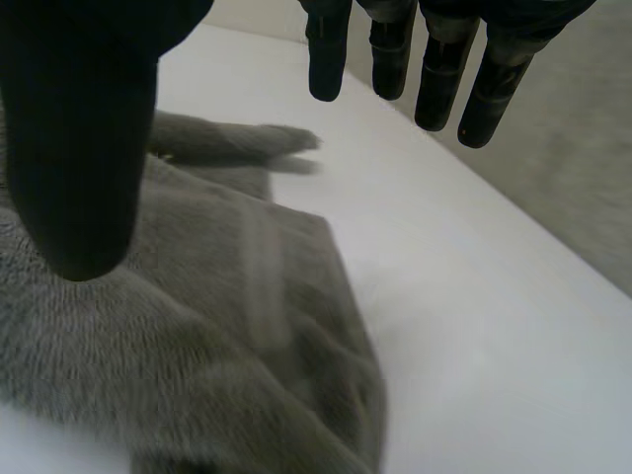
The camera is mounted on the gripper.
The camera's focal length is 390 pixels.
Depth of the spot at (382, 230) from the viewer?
Approximately 0.448 metres

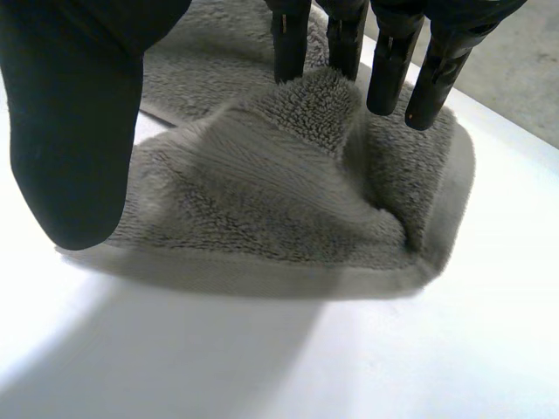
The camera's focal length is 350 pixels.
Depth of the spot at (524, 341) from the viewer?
Approximately 0.219 metres

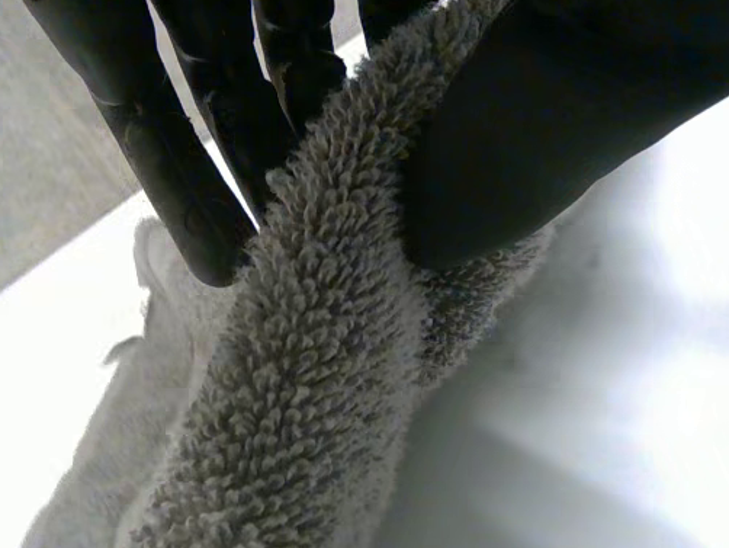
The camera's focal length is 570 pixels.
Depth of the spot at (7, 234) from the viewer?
Approximately 0.690 metres

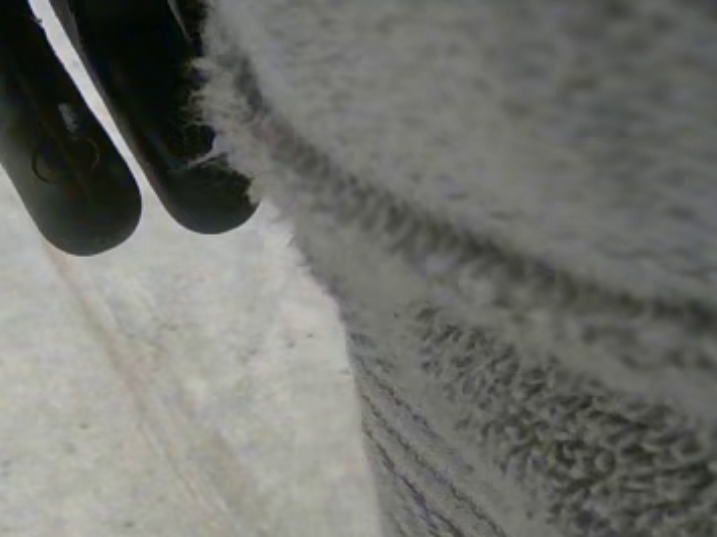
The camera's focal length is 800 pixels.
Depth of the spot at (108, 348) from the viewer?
Approximately 0.726 metres

